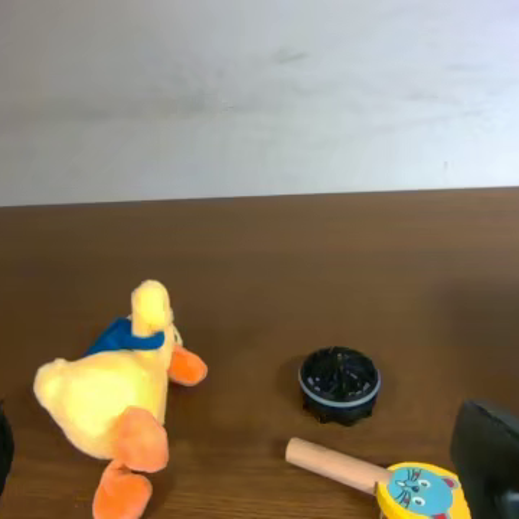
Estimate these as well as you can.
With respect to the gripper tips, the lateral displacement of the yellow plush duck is 8 centimeters to the left.
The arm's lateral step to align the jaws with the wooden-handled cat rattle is 9 centimeters to the right.
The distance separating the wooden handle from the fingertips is 19 centimeters.
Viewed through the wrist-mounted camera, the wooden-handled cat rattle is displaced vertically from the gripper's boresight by 14 centimeters down.
